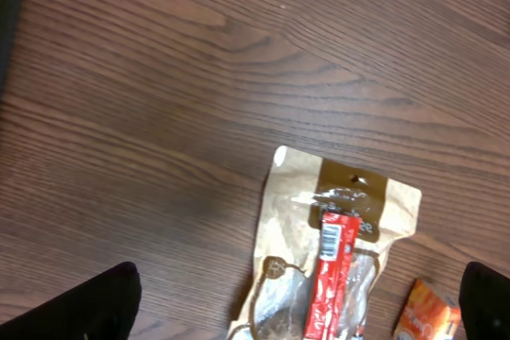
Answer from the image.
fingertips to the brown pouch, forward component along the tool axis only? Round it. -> 17 cm.
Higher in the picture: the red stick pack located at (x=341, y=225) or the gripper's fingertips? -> The red stick pack located at (x=341, y=225).
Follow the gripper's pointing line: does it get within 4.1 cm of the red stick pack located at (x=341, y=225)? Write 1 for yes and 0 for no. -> 0
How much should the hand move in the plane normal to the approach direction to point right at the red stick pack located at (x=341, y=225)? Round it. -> 4 cm to the right, 9 cm down.
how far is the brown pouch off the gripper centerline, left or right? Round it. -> 2 cm to the right.
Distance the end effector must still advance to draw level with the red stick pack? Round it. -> 15 cm.
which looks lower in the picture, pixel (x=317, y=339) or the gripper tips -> Pixel (x=317, y=339).
